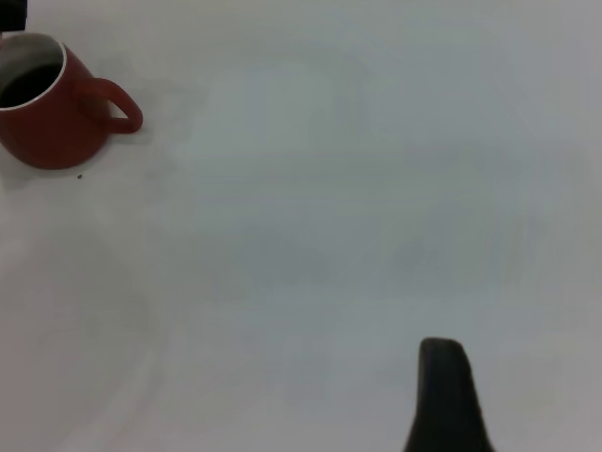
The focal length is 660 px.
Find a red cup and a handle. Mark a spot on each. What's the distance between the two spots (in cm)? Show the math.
Red cup: pixel (59, 128), depth ≈ 54.5 cm
Handle: pixel (95, 87), depth ≈ 54.1 cm
Difference across the image ≈ 4.5 cm
Depth difference = 54.5 − 54.1 = 0.4 cm
Straight-line distance = √(difference across the image² + depth difference²) = √(4.5² + 0.4²) = 4.5 cm
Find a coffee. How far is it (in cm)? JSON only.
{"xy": [34, 83], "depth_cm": 57.9}
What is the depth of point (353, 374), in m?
0.482
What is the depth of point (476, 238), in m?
0.532
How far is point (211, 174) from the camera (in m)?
0.577
